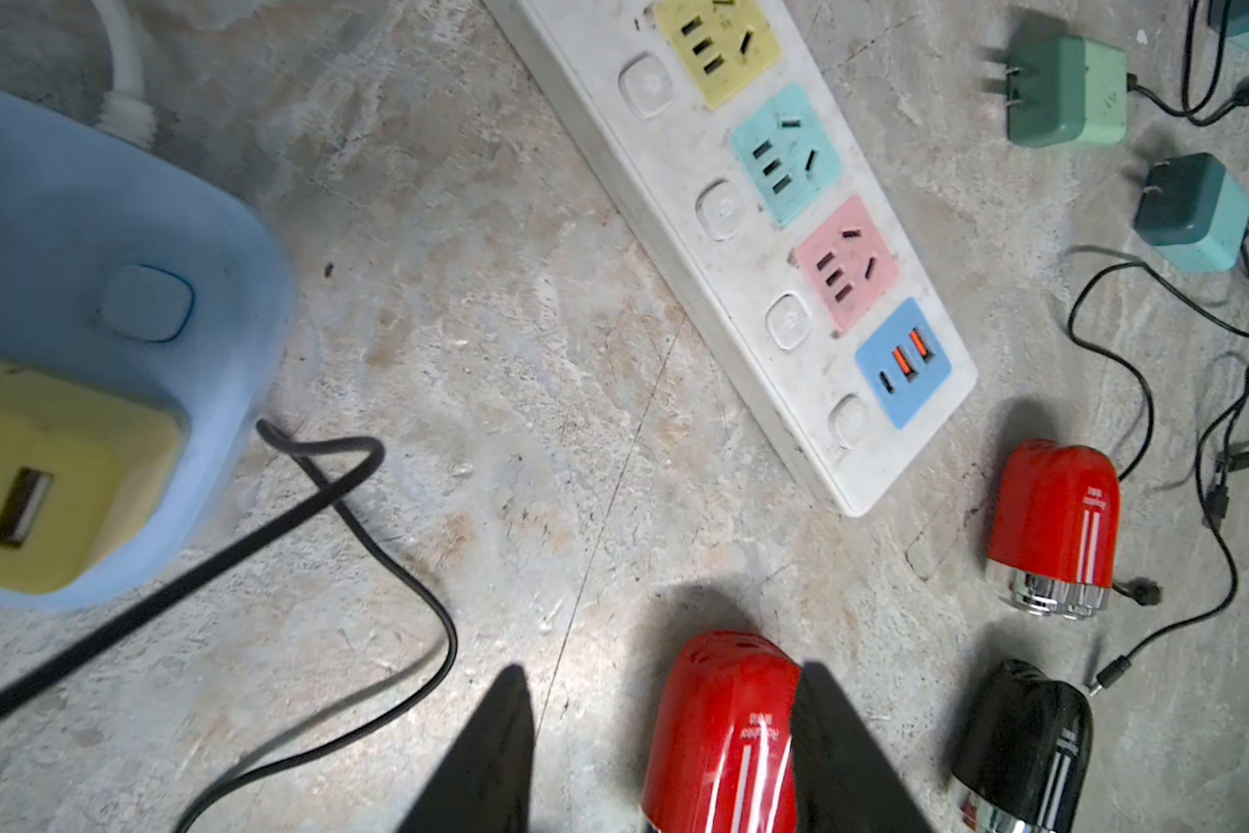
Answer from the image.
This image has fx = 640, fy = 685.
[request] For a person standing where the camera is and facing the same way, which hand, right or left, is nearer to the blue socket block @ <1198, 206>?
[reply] right
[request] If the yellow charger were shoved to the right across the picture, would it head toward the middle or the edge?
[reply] the middle
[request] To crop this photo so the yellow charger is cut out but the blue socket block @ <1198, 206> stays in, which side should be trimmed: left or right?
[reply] left
